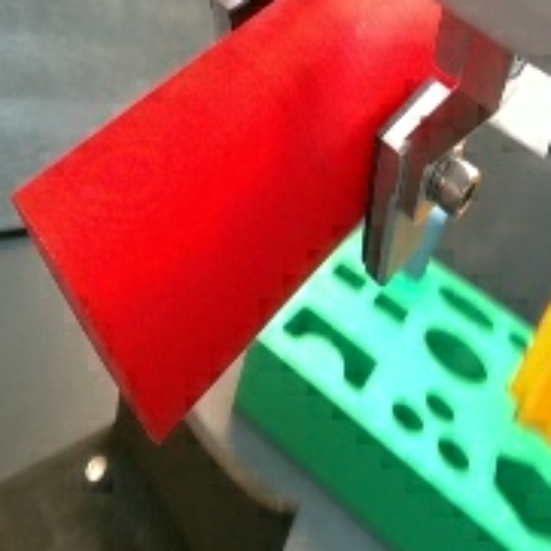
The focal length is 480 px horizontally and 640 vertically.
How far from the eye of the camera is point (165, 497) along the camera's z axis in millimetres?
254

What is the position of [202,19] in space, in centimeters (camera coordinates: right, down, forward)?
(-8.4, -22.1, 55.0)

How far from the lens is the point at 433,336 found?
0.39 metres

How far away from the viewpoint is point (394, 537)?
28.6 cm

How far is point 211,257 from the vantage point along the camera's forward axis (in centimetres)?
9.4

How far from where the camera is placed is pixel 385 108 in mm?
113

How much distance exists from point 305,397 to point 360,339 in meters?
0.06

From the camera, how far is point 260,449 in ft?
1.02

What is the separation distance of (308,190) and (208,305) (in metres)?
0.03

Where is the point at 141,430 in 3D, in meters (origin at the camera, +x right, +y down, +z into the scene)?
(-0.073, 0.064, 0.263)

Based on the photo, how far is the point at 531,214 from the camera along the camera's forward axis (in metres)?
0.51

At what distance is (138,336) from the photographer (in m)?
0.09

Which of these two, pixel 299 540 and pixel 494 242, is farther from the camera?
pixel 494 242

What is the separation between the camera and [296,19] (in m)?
0.11

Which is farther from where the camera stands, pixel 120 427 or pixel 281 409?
pixel 281 409

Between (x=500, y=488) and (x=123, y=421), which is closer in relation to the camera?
(x=123, y=421)

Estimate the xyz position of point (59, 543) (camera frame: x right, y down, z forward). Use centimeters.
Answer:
(-10.2, 9.5, 22.8)

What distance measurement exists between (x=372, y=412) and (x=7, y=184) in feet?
0.99

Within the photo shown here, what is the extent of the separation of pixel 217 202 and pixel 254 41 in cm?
3.4

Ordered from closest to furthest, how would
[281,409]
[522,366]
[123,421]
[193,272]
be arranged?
1. [193,272]
2. [123,421]
3. [281,409]
4. [522,366]

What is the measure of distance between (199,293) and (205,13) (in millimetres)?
521

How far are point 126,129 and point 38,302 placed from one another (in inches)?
10.92

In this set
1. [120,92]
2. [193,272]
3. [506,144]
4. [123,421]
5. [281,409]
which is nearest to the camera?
[193,272]
